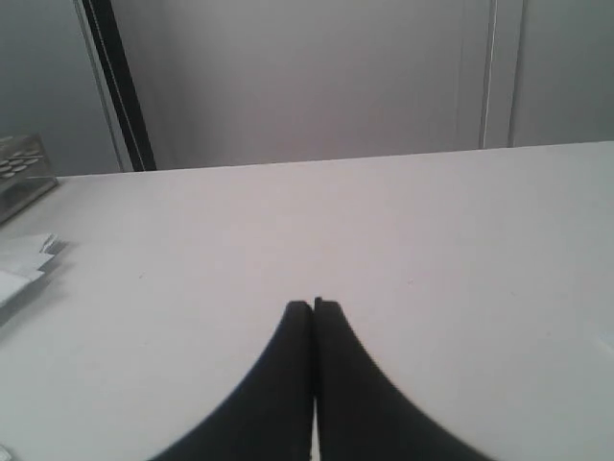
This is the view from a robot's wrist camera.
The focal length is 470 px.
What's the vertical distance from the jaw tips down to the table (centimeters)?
about 18.6 cm
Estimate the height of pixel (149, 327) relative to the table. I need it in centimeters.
about 0.0 cm
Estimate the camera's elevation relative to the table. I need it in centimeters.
about 26.7 cm
